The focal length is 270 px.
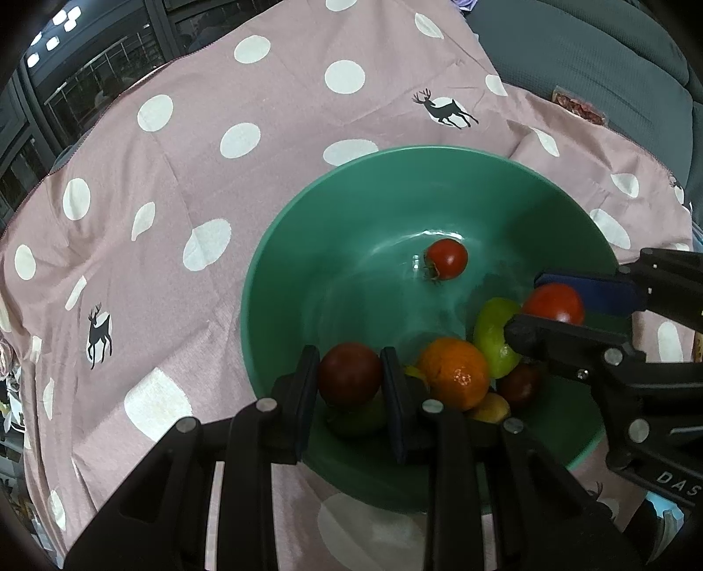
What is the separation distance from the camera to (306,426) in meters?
0.081

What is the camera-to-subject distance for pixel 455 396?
0.123 metres

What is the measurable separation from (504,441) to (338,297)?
0.146m

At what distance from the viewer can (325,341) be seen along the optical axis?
173mm

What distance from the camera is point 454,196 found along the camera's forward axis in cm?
18.4

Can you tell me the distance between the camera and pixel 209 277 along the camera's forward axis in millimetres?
236

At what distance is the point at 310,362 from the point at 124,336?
26.3cm

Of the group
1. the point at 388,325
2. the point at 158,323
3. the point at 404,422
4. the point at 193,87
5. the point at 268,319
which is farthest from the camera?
the point at 193,87

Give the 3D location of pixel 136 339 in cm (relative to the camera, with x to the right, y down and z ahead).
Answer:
(-22.6, 5.4, 21.1)

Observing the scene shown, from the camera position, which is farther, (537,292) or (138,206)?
(138,206)

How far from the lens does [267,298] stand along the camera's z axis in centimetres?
13.6

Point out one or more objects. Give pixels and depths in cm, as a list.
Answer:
- dark red round tomato (349, 374): 10.3 cm
- deep green plastic bowl (281, 246): 14.8 cm

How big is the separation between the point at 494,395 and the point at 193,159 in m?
0.470

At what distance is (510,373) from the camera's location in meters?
0.135

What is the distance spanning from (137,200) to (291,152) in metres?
0.274

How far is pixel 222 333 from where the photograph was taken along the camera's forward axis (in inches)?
6.70

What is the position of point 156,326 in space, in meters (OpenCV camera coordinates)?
(-0.197, 0.039, 0.216)

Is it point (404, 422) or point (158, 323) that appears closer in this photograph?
point (404, 422)
